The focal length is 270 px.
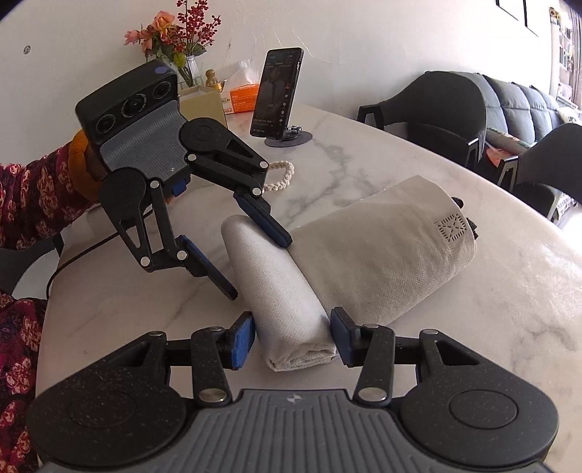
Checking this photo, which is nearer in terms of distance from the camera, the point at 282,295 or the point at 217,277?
the point at 282,295

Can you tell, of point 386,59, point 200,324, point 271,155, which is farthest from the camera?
point 386,59

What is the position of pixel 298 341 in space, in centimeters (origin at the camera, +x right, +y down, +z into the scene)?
(0.2, 4.4, 12.9)

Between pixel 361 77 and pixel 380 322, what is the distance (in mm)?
1135

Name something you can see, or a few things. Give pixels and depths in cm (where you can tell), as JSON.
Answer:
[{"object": "stand", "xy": [287, 140]}, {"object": "white shopping bag", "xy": [378, 250], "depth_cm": 18.7}]

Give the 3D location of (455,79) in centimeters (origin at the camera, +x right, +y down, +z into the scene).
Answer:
(64.3, -68.5, 77.3)

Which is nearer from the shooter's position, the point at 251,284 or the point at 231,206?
the point at 251,284

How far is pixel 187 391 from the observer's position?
0.158 m

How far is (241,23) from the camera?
2.129 feet

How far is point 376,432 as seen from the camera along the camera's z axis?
43 mm

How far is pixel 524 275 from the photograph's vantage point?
18.5 cm

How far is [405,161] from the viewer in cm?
36.3

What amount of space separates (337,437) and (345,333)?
69 millimetres

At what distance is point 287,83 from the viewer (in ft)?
1.249

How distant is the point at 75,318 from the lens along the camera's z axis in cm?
21.2

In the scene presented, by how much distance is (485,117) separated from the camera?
71.0 cm

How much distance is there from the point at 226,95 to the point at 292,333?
2.452ft

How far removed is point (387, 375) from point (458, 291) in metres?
0.164
